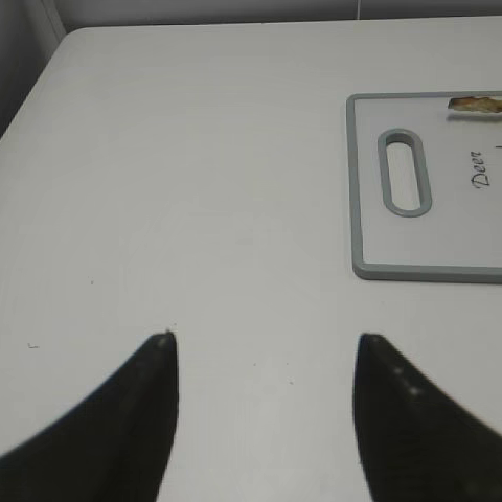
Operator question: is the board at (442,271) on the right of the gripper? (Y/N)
Y
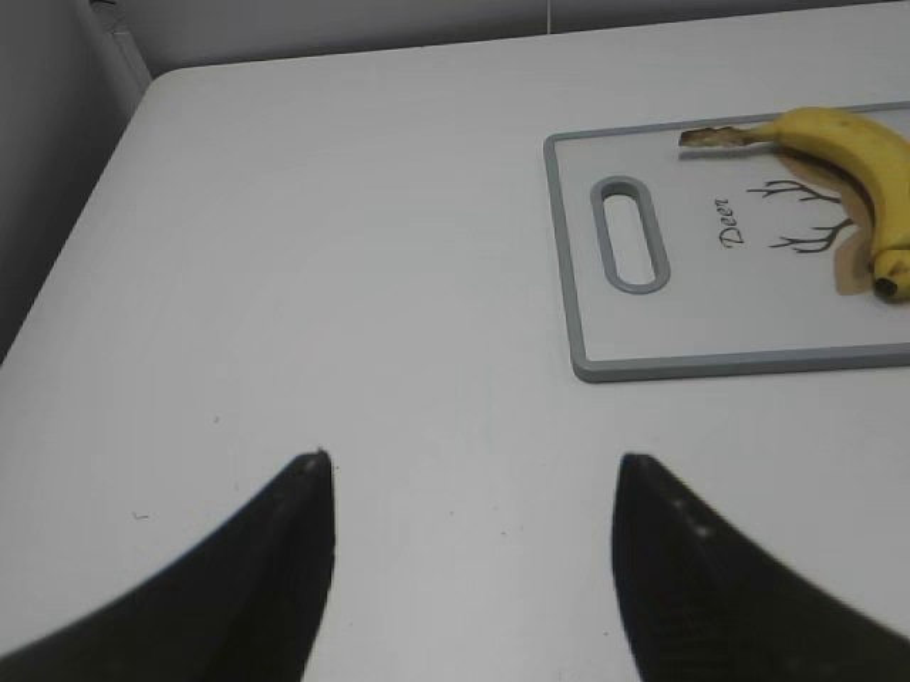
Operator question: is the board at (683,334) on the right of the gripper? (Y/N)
Y
